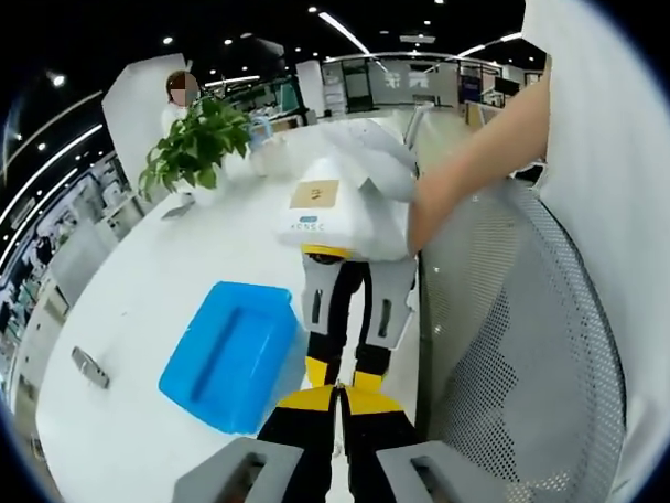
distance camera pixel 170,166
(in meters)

Around 0.511 meters

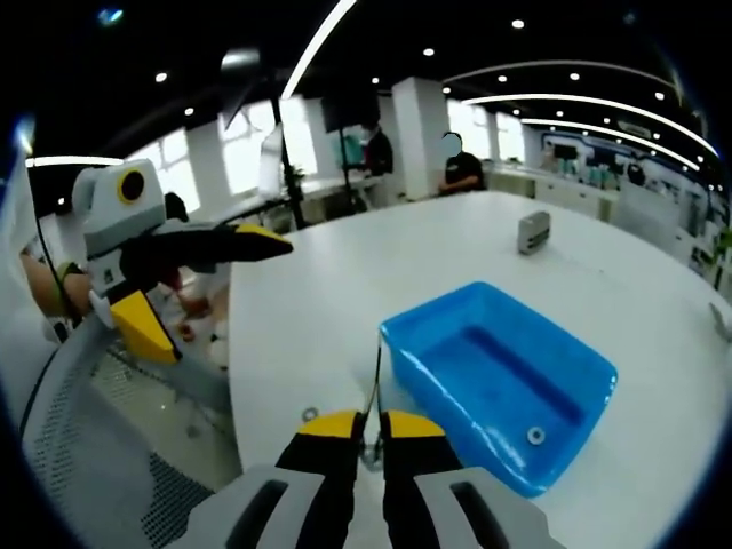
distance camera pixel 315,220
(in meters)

Around 2.738 meters

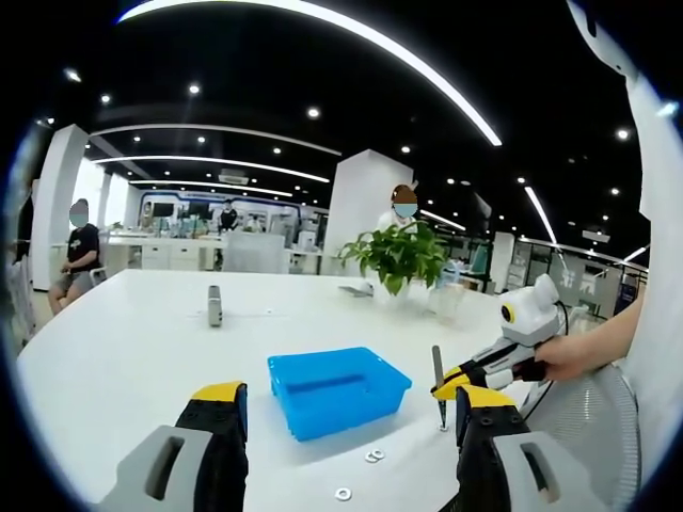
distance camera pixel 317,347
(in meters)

Around 0.457 meters

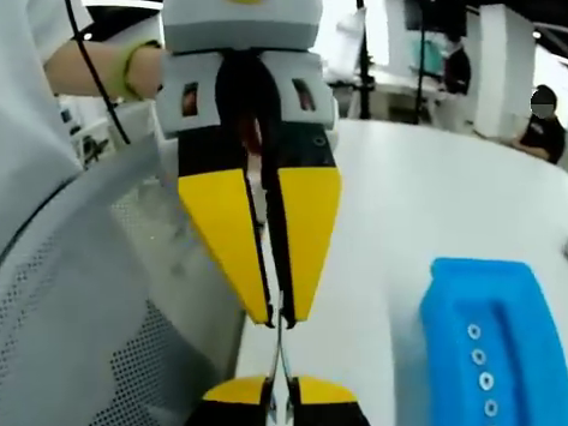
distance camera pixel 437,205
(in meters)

Around 0.326 meters

